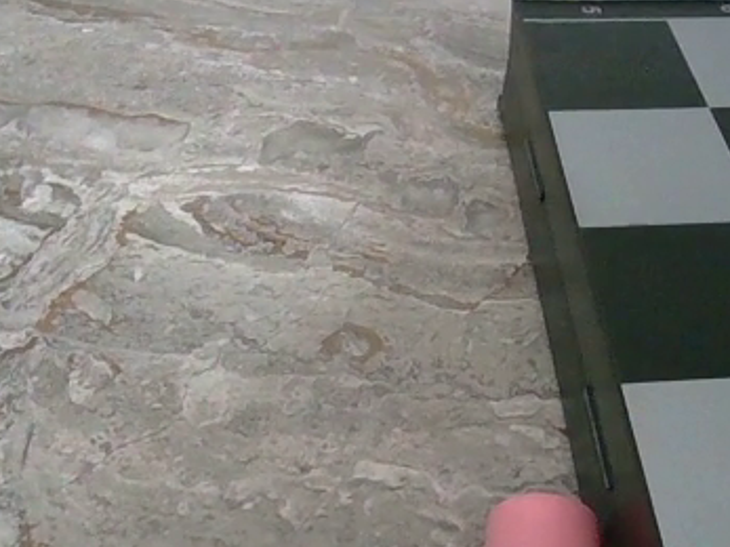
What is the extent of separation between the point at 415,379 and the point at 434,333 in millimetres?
15

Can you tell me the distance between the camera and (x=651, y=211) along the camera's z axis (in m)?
0.173

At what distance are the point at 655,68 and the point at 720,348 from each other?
9.0 cm

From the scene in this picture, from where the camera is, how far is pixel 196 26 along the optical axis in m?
0.300

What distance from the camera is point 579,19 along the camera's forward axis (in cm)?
22.4

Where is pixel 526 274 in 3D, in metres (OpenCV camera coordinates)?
(0.043, 0.000, 0.216)

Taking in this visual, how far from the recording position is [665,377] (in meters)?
0.144

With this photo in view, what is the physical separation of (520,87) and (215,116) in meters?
0.098

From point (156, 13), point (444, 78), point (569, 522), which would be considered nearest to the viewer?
point (569, 522)

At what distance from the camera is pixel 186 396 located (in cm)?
19.4

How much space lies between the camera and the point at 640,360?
14.6 centimetres

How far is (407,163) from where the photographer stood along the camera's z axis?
248 mm

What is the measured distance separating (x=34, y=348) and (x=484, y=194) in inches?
4.97

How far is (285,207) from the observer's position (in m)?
0.236

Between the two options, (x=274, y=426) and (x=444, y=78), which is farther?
(x=444, y=78)

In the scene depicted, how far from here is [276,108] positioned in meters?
0.268

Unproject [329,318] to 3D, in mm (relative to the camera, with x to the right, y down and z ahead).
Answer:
(-9, 12, 208)

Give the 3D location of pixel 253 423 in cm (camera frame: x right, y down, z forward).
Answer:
(-2.5, 3.4, 18.8)

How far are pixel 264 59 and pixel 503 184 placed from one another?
0.098 meters

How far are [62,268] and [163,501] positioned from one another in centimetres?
7.8

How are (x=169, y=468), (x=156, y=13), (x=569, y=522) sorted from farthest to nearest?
(x=156, y=13) > (x=169, y=468) > (x=569, y=522)

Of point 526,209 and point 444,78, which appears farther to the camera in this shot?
point 444,78

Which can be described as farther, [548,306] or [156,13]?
[156,13]
